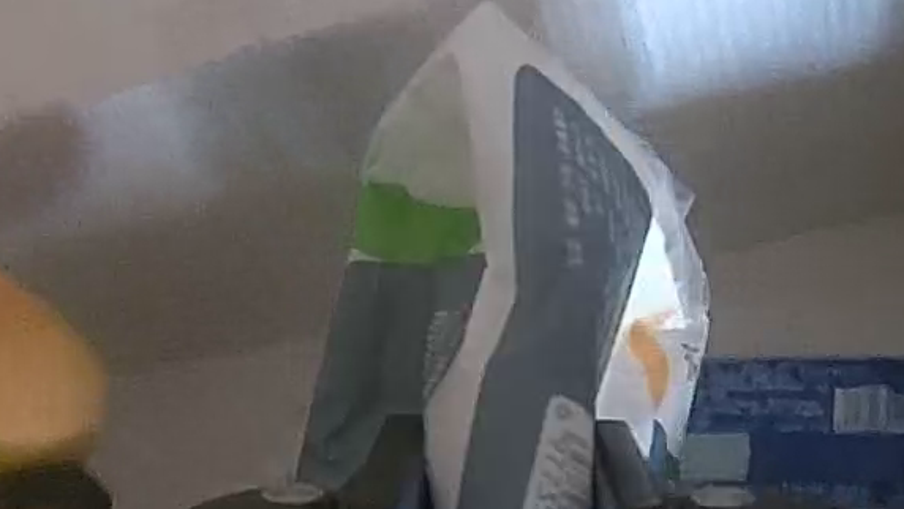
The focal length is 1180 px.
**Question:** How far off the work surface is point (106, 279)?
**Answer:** Its height is 0.046 metres.

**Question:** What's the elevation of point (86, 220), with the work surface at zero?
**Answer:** It's 0.070 metres up.

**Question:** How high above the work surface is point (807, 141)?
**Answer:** Its height is 0.039 metres.

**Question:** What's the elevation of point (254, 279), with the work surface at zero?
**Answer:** It's 0.031 metres up.

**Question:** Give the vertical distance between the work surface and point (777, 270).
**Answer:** It's 0.000 metres up.

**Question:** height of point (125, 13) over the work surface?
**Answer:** Its height is 0.000 metres.

